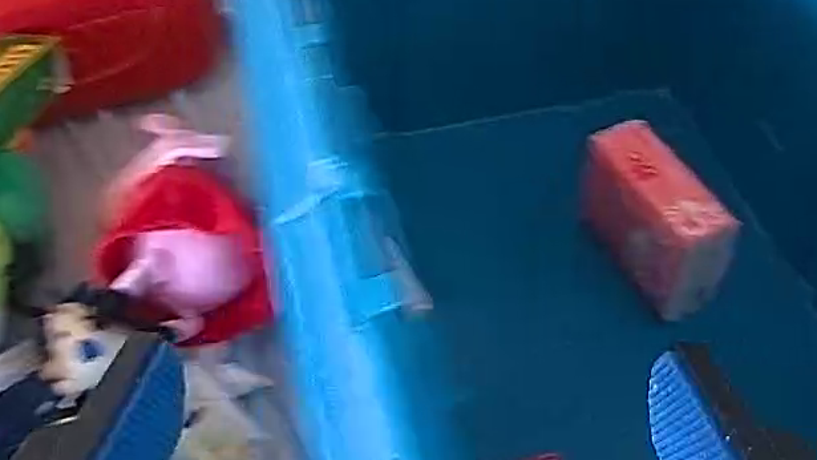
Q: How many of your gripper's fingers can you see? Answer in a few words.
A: Two fingers
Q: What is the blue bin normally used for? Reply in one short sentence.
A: It's normally used for holding or storing things.
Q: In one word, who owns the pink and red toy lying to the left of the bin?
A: Unknown
Q: Tell me how far it is between the red box at [659, 222] and the blue bin at [307, 249].
A: Around 333 millimeters.
